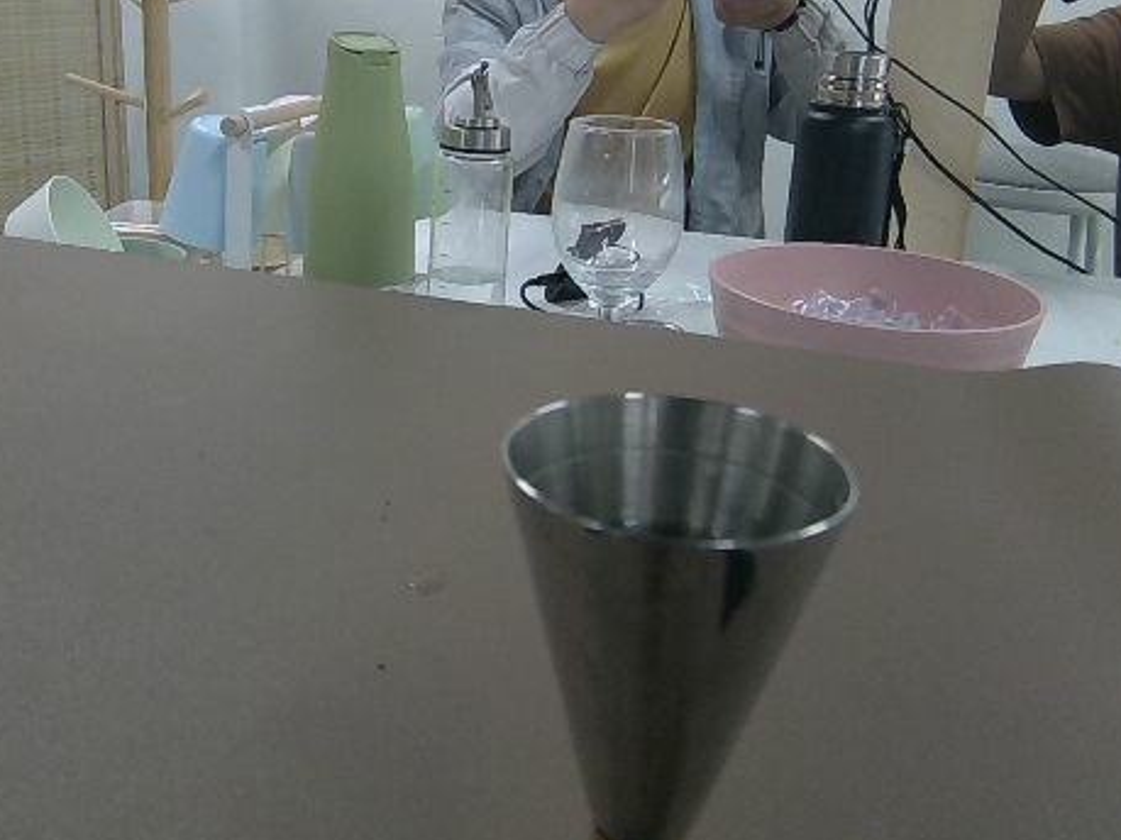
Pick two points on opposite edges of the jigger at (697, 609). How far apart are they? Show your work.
Physical size ≈ 3.7 cm
Endpoints: (547, 645), (813, 583)
Apparent size = √((813 - 547)² + (645 - 583)²) = 273 px
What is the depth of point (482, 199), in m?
0.830
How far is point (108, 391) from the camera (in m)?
0.477
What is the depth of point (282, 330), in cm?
55.8
